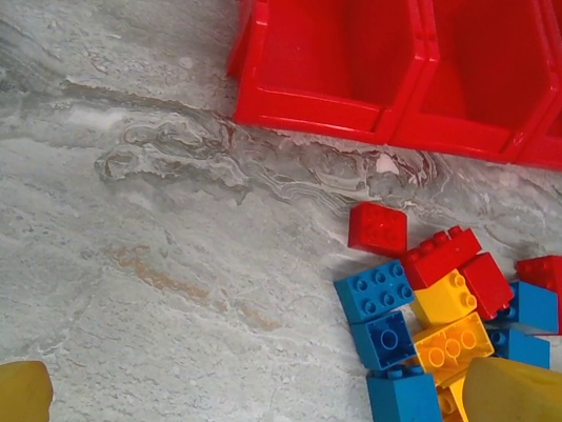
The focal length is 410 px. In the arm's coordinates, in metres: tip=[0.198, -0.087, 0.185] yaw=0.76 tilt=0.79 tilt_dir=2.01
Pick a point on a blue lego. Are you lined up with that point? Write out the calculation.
Blue lego: pixel (383, 340)
Spot straight below the gripper: (168, 363)
Gap right in the picture ≈ 0.145 m
Gap up in the picture ≈ 0.015 m
Picture right, in the arm's axes = (cos(yaw), sin(yaw)) = (cos(0.76), sin(0.76)) = (0.725, 0.689)
Picture up, in the arm's axes = (-sin(yaw), cos(yaw)) = (-0.689, 0.725)
Move = gap right × picture right + gap up × picture up = 0.145 × (0.725, 0.689) + 0.015 × (-0.689, 0.725) = (0.095, 0.111) m
Target = tip + move = (0.198, -0.087) + (0.095, 0.111) = (0.293, 0.024) m
Distance to move = √(0.095² + 0.111²) = 0.146 m
Lined up (within 0.02 m)? 0.146 ≥ 0.02, so no
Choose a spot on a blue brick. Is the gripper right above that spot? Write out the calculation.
Blue brick: pixel (368, 295)
Spot straight below the gripper: (168, 363)
Gap right in the picture ≈ 0.132 m
Gap up in the picture ≈ 0.044 m
Picture right, in the arm's axes = (cos(yaw), sin(yaw)) = (cos(0.76), sin(0.76)) = (0.725, 0.689)
Picture up, in the arm's axes = (-sin(yaw), cos(yaw)) = (-0.689, 0.725)
Move = gap right × picture right + gap up × picture up = 0.132 × (0.725, 0.689) + 0.044 × (-0.689, 0.725) = (0.065, 0.123) m
Target = tip + move = (0.198, -0.087) + (0.065, 0.123) = (0.263, 0.036) m
Distance to move = √(0.065² + 0.123²) = 0.139 m
Lined up (within 0.02 m)? 0.139 ≥ 0.02, so no
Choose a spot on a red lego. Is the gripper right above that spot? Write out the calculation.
Red lego: pixel (378, 227)
Spot straight below the gripper: (168, 363)
Gap right in the picture ≈ 0.143 m
Gap up in the picture ≈ 0.094 m
Picture right, in the arm's axes = (cos(yaw), sin(yaw)) = (cos(0.76), sin(0.76)) = (0.725, 0.689)
Picture up, in the arm's axes = (-sin(yaw), cos(yaw)) = (-0.689, 0.725)
Move = gap right × picture right + gap up × picture up = 0.143 × (0.725, 0.689) + 0.094 × (-0.689, 0.725) = (0.039, 0.167) m
Target = tip + move = (0.198, -0.087) + (0.039, 0.167) = (0.237, 0.080) m
Distance to move = √(0.039² + 0.167²) = 0.171 m
Lined up (within 0.02 m)? 0.171 ≥ 0.02, so no
